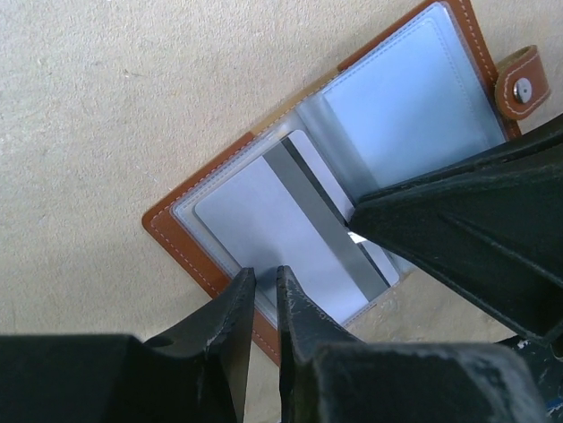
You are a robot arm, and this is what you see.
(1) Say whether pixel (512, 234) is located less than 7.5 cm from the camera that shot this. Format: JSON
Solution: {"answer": false}
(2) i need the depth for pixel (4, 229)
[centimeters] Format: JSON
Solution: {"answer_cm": 12.9}
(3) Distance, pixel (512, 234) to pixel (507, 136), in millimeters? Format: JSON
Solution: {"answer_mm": 64}
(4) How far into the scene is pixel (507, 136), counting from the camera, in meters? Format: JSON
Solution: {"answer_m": 0.159}
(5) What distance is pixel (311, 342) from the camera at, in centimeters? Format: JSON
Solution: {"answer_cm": 7.1}
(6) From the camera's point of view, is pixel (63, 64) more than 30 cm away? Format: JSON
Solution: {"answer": false}
